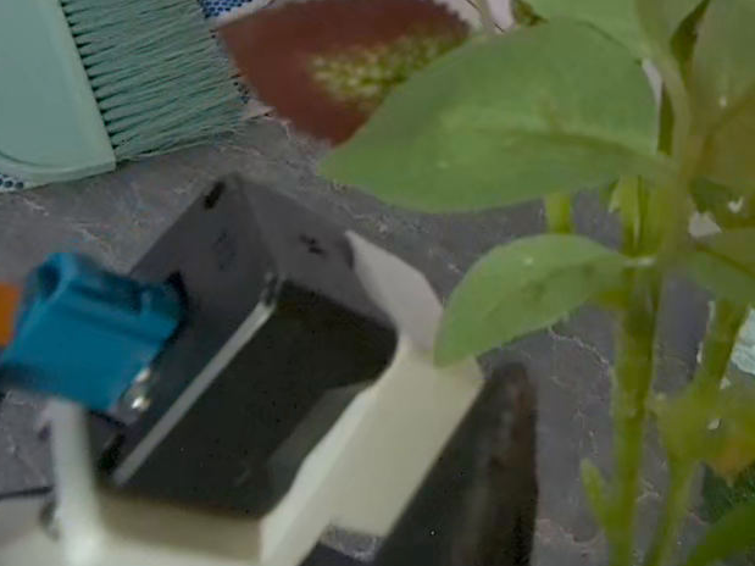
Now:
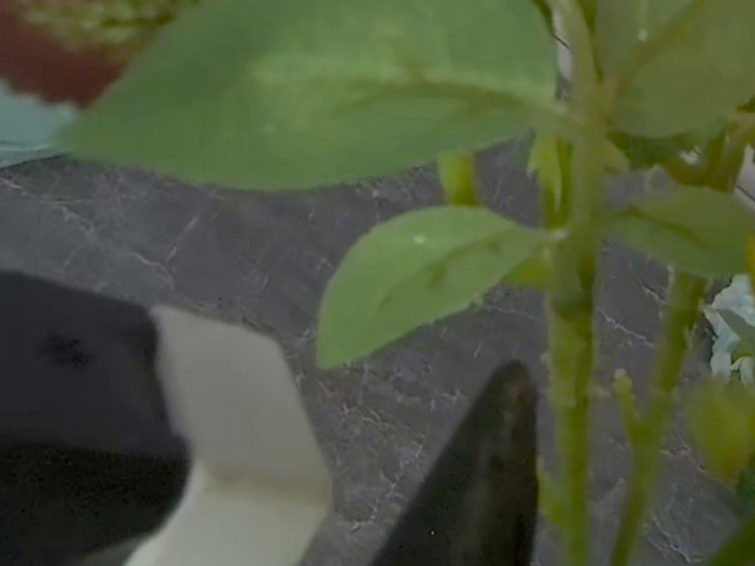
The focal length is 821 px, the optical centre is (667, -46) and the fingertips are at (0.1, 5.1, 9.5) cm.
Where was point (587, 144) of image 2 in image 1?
[674, 188]
